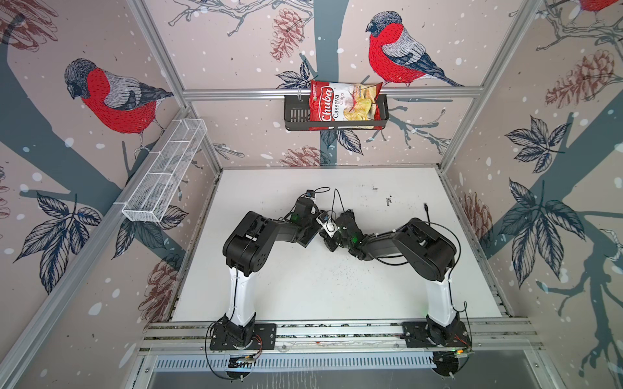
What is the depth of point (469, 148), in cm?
106.6
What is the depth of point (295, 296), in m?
0.834
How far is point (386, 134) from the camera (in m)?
1.163
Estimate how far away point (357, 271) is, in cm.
88.8
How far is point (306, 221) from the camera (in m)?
0.891
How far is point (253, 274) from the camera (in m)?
0.565
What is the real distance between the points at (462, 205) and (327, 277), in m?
0.749
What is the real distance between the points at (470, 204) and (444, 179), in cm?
22.3
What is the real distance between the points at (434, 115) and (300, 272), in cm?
90.7
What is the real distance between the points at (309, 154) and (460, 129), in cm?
73.2
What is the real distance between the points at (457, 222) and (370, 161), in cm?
50.3
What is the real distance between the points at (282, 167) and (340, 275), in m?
0.665
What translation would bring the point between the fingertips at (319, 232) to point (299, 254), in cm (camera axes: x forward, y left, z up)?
-4.9, 8.1, -7.5
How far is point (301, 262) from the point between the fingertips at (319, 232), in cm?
14.0
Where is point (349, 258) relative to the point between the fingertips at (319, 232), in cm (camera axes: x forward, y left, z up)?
-6.2, -11.5, -8.8
